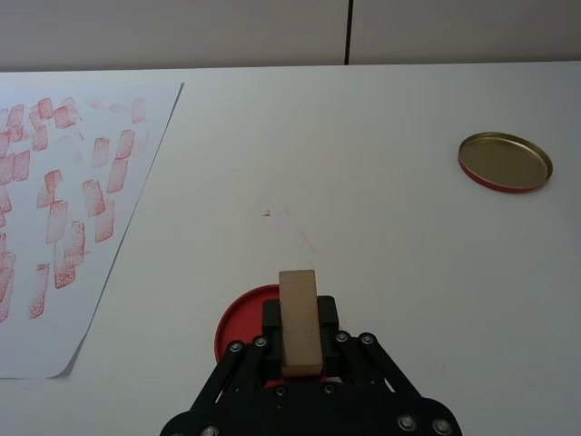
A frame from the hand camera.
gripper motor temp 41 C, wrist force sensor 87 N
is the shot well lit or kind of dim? It's a bit dim, with soft, fairly even light.
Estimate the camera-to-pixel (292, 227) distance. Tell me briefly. Looks like 252 mm.
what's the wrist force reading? 87 N
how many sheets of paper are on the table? There is one sheet of paper.
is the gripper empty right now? No, it's holding a wooden block.
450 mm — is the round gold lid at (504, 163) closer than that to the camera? Yes
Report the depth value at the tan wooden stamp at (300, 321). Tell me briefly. 161 mm or so.
